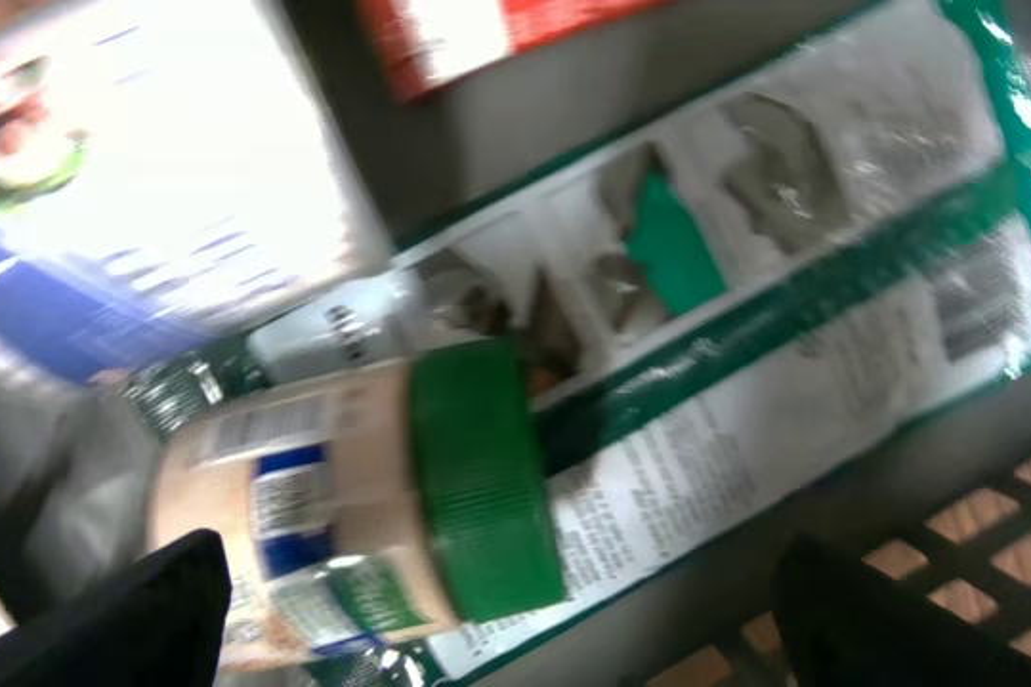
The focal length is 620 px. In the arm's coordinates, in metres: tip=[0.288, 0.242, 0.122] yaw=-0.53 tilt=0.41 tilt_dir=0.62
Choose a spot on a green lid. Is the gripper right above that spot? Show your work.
Green lid: at (480, 464)
Where the gripper would land: (468, 502)
Offset right in the image: about 0.003 m
Offset up in the image: about 0.007 m
Image right, in the arm's axes = (cos(yaw), sin(yaw)) = (cos(-0.53), sin(-0.53)) = (0.863, -0.506)
Image up, in the arm's axes = (-sin(yaw), cos(yaw)) = (0.506, 0.863)
Move = offset right * image right + offset up * image up = 0.003 * (0.863, -0.506) + 0.007 * (0.506, 0.863) = (0.006, 0.005) m
New position = tip + move = (0.288, 0.242) + (0.006, 0.005) = (0.294, 0.247) m
Distance to move = sqrt(0.006^2 + 0.005^2) = 0.008 m
Lined up (within 0.02 m)? 0.008 < 0.02, so yes
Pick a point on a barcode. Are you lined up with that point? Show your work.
Barcode: at (285, 426)
Where the gripper would land: (468, 502)
Offset right in the image: about -0.038 m
Offset up in the image: about 0.013 m
Image right, in the arm's axes = (cos(yaw), sin(yaw)) = (cos(-0.53), sin(-0.53)) = (0.863, -0.506)
Image up, in the arm's axes = (-sin(yaw), cos(yaw)) = (0.506, 0.863)
Move = offset right * image right + offset up * image up = -0.038 * (0.863, -0.506) + 0.013 * (0.506, 0.863) = (-0.026, 0.030) m
New position = tip + move = (0.288, 0.242) + (-0.026, 0.030) = (0.262, 0.272) m
Distance to move = sqrt((-0.026)^2 + 0.030^2) = 0.040 m
Lined up (within 0.02 m)? 0.040 >= 0.02, so no
